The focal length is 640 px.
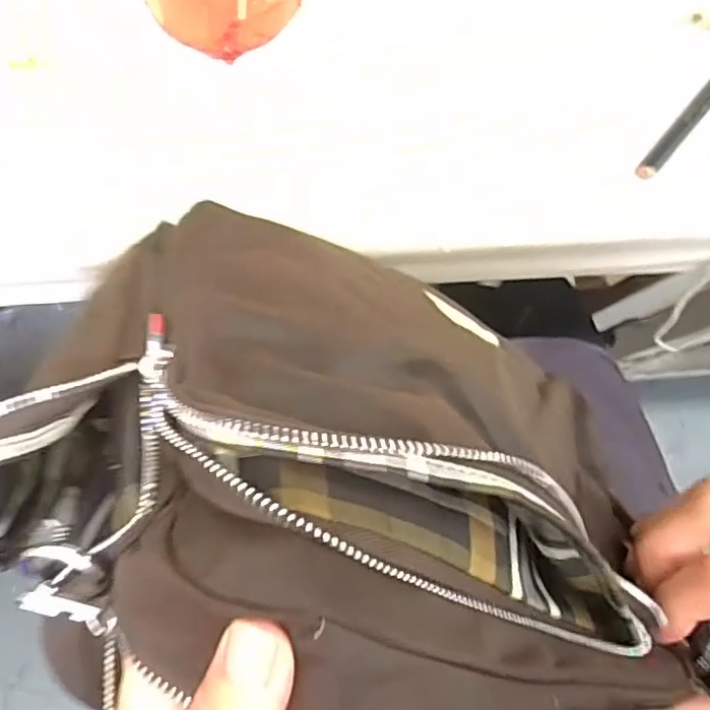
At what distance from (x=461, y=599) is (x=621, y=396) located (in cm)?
39.2

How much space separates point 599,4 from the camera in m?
0.368

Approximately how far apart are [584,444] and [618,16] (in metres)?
0.214

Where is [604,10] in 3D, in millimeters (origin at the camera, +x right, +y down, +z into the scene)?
(118, -168, 368)

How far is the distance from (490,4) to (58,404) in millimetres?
340

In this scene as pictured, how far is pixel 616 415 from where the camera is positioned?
529mm

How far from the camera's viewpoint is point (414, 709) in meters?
0.157

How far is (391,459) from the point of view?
0.165m

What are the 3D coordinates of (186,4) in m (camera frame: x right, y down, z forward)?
(-0.078, -0.152, 0.292)

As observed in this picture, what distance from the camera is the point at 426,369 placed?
21.4 cm

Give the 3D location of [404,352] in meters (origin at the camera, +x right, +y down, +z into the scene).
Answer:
(0.014, 0.001, 0.216)

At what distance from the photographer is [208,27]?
0.301 metres

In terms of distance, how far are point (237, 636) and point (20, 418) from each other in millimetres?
85

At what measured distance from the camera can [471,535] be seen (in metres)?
0.201

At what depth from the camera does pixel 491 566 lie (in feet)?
0.668

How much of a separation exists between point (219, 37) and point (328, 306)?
0.155 metres

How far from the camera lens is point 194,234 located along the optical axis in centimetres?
23.2

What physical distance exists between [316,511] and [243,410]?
0.107 ft
